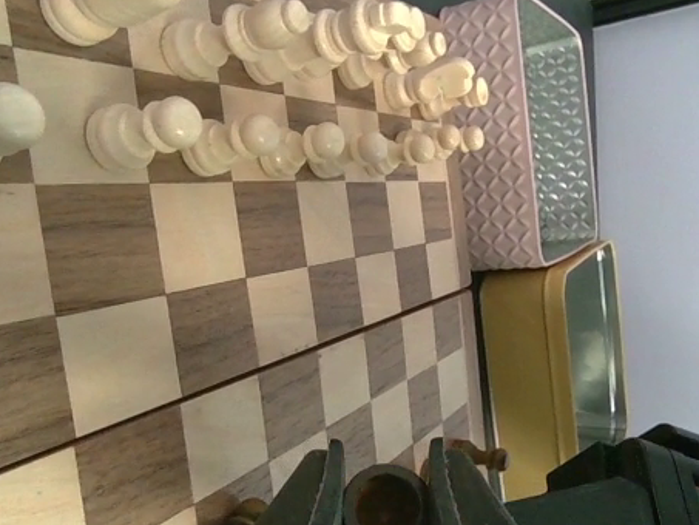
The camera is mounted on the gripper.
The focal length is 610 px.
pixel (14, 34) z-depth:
13.5 cm
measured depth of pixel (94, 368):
14.5 cm
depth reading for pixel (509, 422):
40.5 cm
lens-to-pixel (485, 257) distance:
38.2 cm
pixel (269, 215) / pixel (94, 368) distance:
7.6 cm
